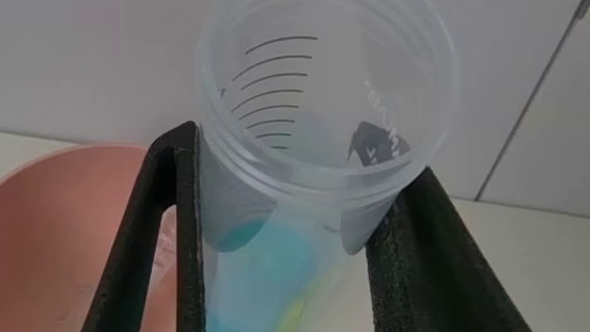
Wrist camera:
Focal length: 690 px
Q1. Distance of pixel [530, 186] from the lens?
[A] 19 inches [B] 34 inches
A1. [A]

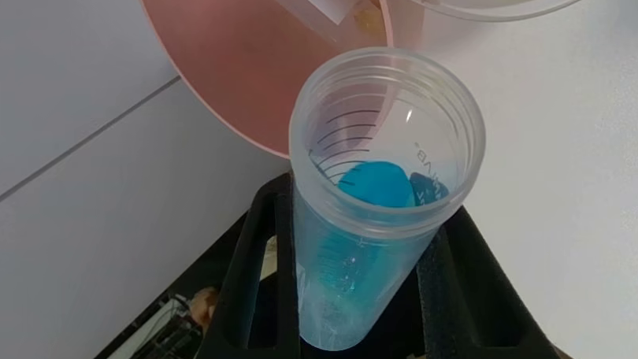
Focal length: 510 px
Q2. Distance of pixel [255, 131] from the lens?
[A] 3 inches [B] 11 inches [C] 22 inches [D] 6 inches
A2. [B]

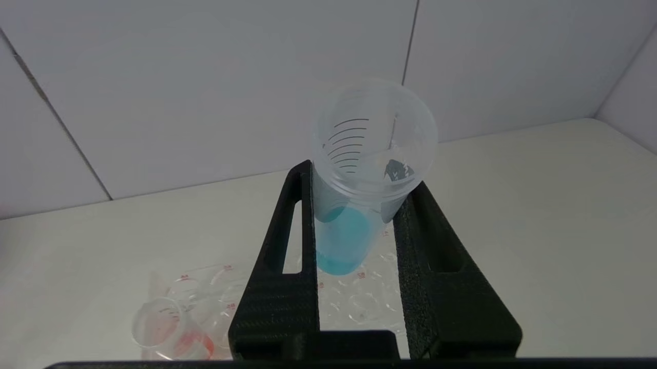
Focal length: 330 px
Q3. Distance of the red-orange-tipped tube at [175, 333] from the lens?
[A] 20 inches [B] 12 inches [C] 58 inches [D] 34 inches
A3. [B]

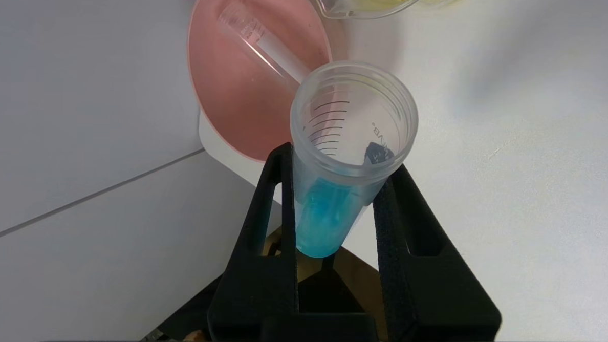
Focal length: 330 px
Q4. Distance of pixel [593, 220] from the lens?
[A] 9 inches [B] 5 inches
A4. [A]

